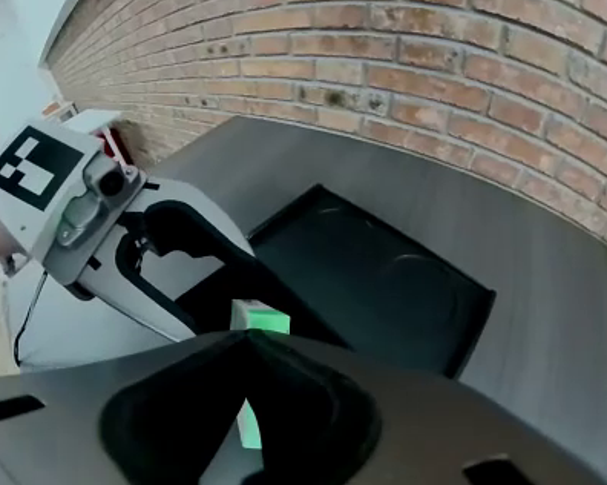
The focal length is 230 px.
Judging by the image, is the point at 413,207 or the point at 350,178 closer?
the point at 413,207

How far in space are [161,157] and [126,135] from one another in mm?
501

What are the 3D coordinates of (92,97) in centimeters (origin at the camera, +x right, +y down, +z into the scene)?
(-165.7, -116.3, 114.8)

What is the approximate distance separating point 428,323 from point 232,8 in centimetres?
73.4

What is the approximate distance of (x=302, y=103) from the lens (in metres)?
0.533

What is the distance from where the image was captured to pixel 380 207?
396 mm

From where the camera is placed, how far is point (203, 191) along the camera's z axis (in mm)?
427

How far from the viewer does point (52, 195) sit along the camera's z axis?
8.6 centimetres

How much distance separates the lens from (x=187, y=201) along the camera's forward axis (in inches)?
6.26

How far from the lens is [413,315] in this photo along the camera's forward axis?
21.6 cm

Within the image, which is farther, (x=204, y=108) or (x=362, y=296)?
(x=204, y=108)

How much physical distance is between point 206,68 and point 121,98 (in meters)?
0.908

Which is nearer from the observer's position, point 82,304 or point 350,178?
point 82,304

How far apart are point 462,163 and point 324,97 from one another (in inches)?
13.37

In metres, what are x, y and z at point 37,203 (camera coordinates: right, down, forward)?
(-0.154, -0.019, 0.079)

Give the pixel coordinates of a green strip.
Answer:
(261,321)

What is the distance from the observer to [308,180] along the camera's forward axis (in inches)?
17.43

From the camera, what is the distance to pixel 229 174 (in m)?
0.461
